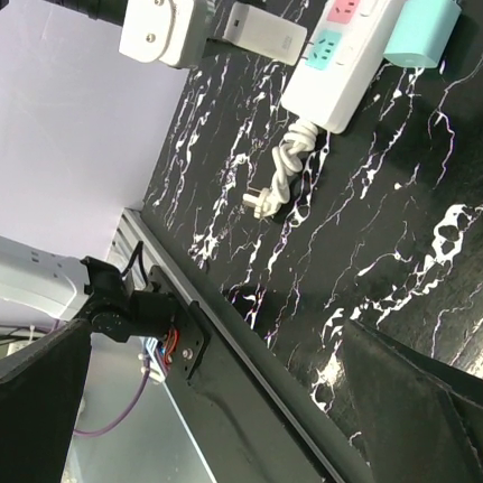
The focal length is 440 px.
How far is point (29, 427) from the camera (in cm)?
10.2
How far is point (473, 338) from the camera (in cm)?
28.9
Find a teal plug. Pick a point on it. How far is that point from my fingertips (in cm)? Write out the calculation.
Where the fingertips would meet: pixel (214, 329), depth ~ 14.9 cm
Teal plug: pixel (428, 20), depth ~ 32.3 cm
Ahead = object depth - fingertip depth = 32.3 - 14.9 = 17.4 cm
Right of the fingertips ~ 15.7 cm
Down from the fingertips ~ -20.7 cm
Straight-line distance = sqrt(ahead**2 + right**2 + down**2) = sqrt(17.4**2 + 15.7**2 + (-20.7)**2) = 31.3 cm
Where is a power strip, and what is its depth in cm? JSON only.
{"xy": [335, 71], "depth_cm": 39.1}
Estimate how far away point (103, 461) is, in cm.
74.6
